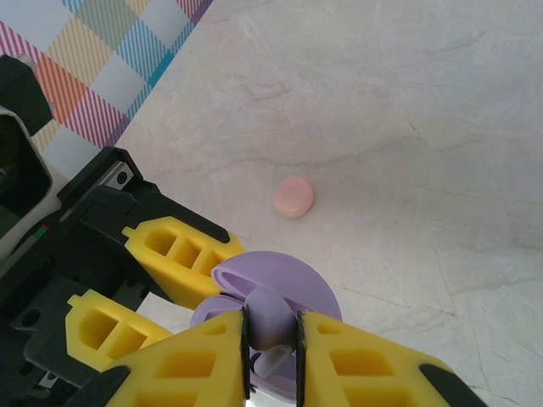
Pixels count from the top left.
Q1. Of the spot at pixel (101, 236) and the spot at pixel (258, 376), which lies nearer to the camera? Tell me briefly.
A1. Pretty sure it's the spot at pixel (258, 376).

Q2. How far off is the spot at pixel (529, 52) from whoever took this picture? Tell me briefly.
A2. The camera is 344 mm from the spot at pixel (529, 52).

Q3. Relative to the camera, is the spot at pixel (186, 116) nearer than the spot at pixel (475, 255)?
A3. No.

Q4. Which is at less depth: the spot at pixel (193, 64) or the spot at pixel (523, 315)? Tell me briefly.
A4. It's the spot at pixel (523, 315).

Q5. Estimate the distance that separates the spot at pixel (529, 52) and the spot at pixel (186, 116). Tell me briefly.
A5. I get 476 mm.

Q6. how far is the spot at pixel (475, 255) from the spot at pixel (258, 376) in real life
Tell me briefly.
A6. approx 268 mm

